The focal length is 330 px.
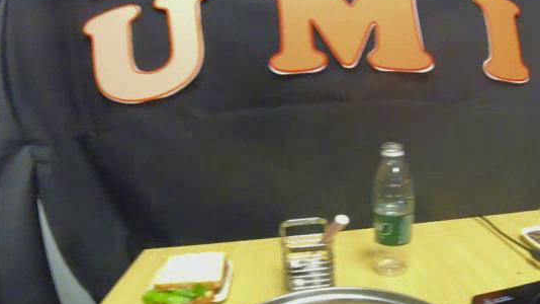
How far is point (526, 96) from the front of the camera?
1.970ft

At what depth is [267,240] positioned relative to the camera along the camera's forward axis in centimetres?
63.2

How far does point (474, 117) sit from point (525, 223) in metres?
0.301

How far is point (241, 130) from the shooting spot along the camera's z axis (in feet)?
2.196

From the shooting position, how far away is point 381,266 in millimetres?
442

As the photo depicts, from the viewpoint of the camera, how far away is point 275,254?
1.821ft

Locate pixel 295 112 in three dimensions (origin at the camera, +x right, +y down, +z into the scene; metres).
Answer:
(0.052, -0.092, 0.655)

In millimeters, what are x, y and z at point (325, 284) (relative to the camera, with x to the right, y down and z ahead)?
(77, 205, 402)

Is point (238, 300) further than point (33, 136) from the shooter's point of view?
No

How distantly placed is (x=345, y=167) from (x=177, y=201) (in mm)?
388

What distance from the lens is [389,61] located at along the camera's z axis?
0.620m

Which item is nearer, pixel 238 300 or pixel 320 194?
pixel 238 300

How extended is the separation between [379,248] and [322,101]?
0.350 m

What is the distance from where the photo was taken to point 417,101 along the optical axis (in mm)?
630

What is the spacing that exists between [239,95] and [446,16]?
0.510m

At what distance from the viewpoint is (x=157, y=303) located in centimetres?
41.5

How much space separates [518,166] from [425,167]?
0.279 metres

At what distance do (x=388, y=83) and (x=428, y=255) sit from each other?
0.395 metres

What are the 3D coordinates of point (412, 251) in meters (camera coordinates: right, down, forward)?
(0.255, 0.190, 0.502)

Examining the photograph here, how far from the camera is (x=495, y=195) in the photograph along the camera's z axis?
656mm
